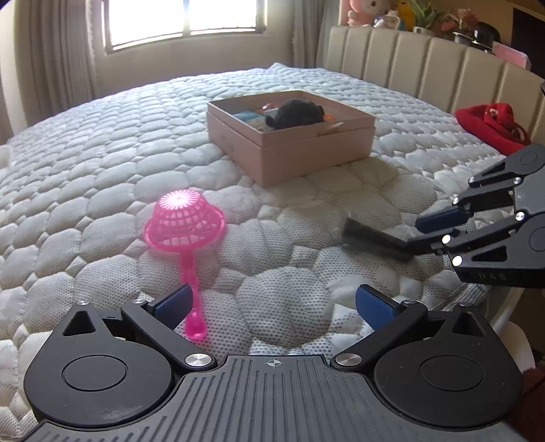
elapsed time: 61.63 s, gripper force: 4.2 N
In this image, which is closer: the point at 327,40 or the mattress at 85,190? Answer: The mattress at 85,190.
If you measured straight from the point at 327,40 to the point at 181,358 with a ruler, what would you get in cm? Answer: Approx. 235 centimetres.
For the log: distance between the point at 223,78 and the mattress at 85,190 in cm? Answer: Approx. 87 centimetres.
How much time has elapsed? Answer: 61.63 s
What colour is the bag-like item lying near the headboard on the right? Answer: It is red.
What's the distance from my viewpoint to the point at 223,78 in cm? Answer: Approx. 95 centimetres.
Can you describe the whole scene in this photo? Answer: A bed with a quilted, light-coloured cover fills most of the view, with a window and curtains behind it. Several things lie on it, including an open box with items inside and a long-handled object with a round head. Black gripper parts show at the bottom and right edges.
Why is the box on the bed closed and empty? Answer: The box is actually open and has things inside it.
